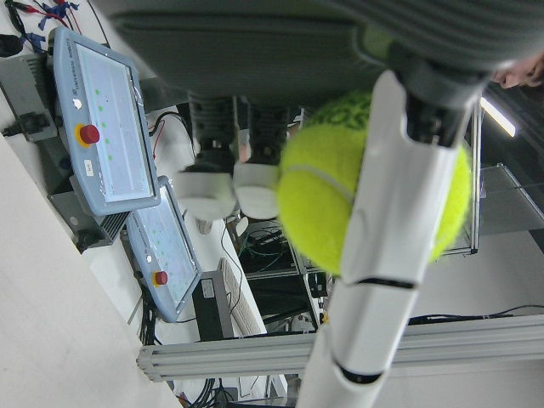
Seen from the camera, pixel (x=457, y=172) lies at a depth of 9.8 centimetres.
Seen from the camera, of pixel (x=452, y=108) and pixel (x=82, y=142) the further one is pixel (x=82, y=142).
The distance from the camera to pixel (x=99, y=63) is 68.2 centimetres.
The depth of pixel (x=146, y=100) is 92.3 centimetres.
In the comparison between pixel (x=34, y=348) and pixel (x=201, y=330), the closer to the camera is pixel (x=34, y=348).
